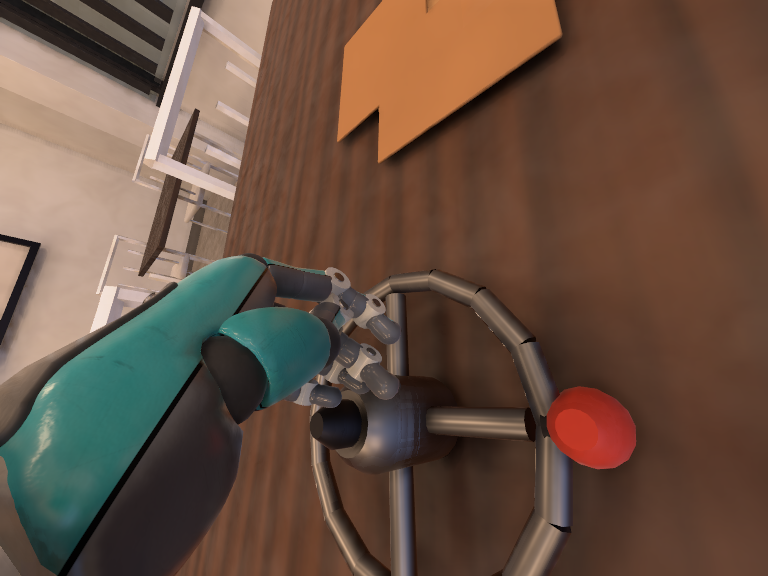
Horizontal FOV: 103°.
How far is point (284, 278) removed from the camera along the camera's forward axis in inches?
3.55

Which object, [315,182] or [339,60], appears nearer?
[315,182]

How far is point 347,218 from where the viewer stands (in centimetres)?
29.3

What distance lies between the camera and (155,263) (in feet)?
13.194

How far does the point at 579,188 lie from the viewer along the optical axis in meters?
0.149

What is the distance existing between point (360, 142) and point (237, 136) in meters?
3.832

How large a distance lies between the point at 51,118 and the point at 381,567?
504.0 centimetres

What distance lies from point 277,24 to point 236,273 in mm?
879

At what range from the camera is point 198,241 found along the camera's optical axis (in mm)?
4413

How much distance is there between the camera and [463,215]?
0.641 ft

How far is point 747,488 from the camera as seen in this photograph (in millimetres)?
94

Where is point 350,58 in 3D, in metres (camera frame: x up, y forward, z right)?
(0.257, 0.345, -0.038)

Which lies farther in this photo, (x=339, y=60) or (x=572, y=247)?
(x=339, y=60)

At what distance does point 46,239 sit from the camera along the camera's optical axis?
336.1 centimetres

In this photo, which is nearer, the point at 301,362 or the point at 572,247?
the point at 301,362

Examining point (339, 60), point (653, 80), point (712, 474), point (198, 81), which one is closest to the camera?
point (712, 474)

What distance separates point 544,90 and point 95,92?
386.4cm

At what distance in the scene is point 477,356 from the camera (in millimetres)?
167

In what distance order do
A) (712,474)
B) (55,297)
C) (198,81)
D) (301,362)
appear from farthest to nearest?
(55,297) → (198,81) → (712,474) → (301,362)

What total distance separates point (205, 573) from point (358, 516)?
10.81 inches

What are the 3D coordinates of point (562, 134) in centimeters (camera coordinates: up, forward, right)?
(8.0, 16.1, 9.3)

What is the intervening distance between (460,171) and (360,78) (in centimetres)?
19.2

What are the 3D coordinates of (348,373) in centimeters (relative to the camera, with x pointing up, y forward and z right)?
(-3.3, 11.8, -1.4)
